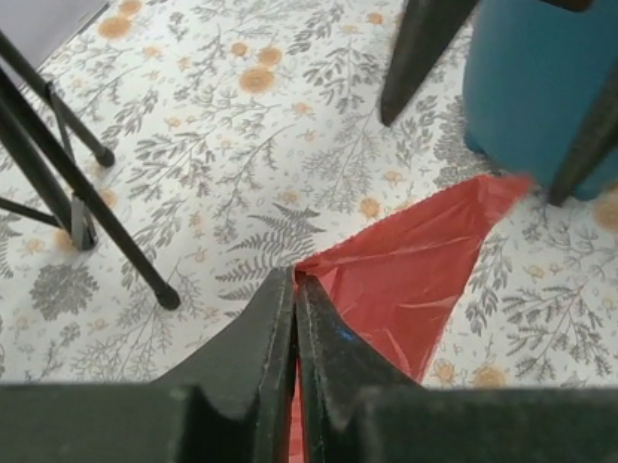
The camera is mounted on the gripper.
Could you check which is nearer to the camera, pixel (443, 425) or pixel (508, 298)?
pixel (443, 425)

How much distance separates the camera from pixel (501, 235)? Use inches.
22.4 inches

Let me know whether pixel (246, 219) is farther from the camera than 60 inches. Answer yes or no.
no

distance from camera to pixel (514, 157)? Use inches.
21.9 inches

Which is at less depth: pixel (36, 265) or pixel (137, 118)?
pixel (36, 265)

distance from pixel (514, 157) to pixel (501, 235)? Use inches.
3.0 inches

